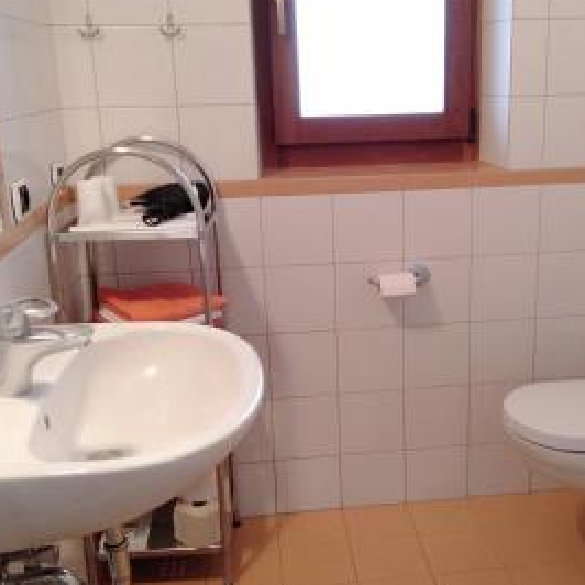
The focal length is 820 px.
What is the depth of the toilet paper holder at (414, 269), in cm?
220.1
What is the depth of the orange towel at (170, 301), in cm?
191.7
